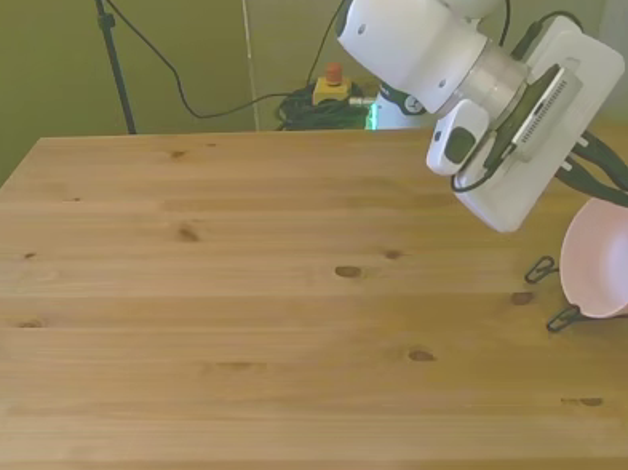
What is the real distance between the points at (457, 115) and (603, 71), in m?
0.145
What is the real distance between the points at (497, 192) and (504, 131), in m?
0.056
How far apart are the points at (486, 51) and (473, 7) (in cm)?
4.9
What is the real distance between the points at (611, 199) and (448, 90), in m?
0.189
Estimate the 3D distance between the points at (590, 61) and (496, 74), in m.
0.098
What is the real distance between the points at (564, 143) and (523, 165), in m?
0.043
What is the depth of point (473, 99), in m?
0.561
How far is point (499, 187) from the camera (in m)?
0.586
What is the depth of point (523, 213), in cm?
58.7
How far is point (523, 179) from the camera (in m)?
0.586
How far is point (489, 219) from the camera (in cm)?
58.4
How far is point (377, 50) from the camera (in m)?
0.567
